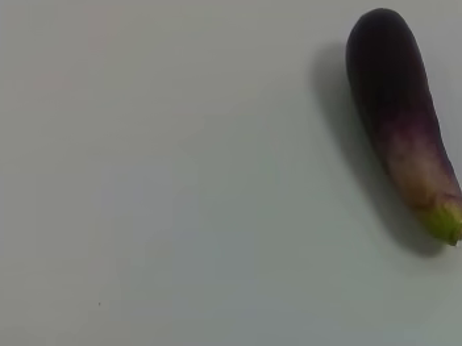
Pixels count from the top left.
Query: the eggplant how wide
Report lengths in cm.
Result: 3.7 centimetres
Query: So how far away from us is the eggplant in this picture in cm?
Result: 41.6 centimetres
